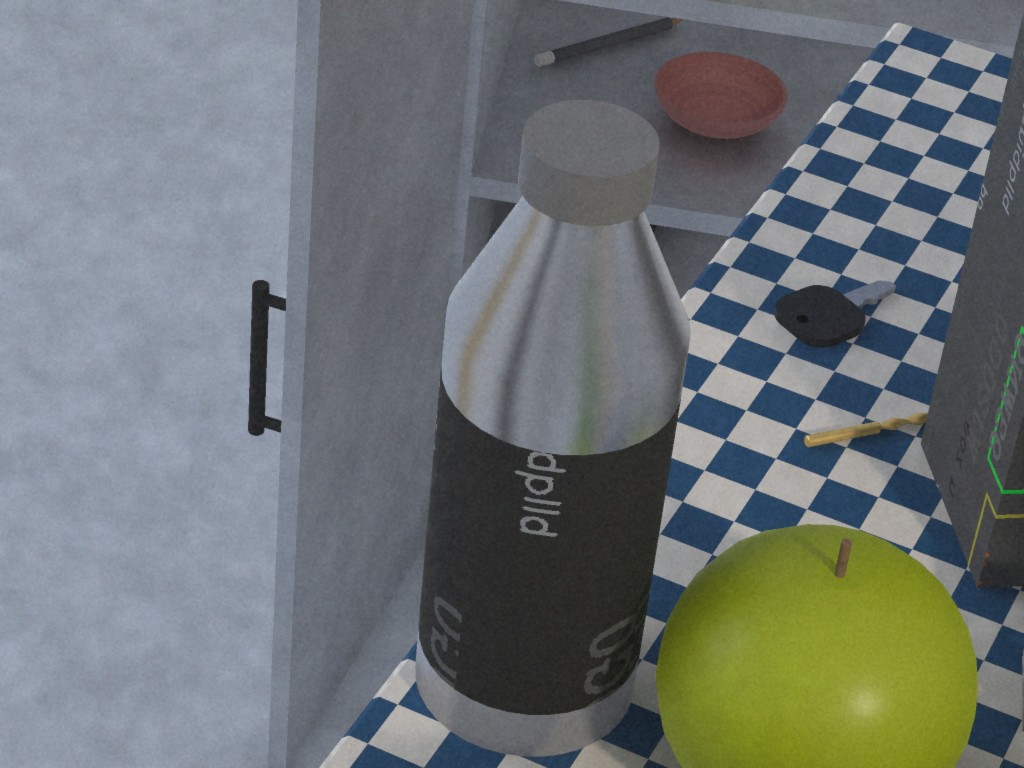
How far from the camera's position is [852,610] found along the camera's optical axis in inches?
24.10

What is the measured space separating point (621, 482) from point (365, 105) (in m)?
1.060

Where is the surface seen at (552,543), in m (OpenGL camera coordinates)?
(0.009, -0.037, -0.618)

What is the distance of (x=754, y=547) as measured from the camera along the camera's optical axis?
24.92 inches

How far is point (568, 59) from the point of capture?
2.031m

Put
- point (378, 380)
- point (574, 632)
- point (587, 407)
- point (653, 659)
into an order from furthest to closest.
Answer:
point (378, 380) > point (653, 659) > point (574, 632) > point (587, 407)

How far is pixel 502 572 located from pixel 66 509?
1.535 metres

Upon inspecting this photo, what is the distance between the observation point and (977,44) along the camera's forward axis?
1772 mm

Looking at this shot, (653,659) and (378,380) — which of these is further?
(378,380)

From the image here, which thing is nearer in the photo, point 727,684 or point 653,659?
point 727,684

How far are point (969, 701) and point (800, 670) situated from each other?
4.7 cm

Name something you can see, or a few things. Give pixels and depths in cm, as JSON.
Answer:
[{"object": "bottle", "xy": [553, 446], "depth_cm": 59.9}]

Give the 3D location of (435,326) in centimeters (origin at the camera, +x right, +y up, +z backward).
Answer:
(-5.6, 4.2, -195.6)

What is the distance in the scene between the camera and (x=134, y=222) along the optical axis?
2426 mm

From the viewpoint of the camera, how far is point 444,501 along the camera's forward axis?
24.80 inches

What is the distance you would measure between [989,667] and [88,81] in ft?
6.584

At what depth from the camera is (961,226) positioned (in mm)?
859

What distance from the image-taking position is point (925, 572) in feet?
2.076
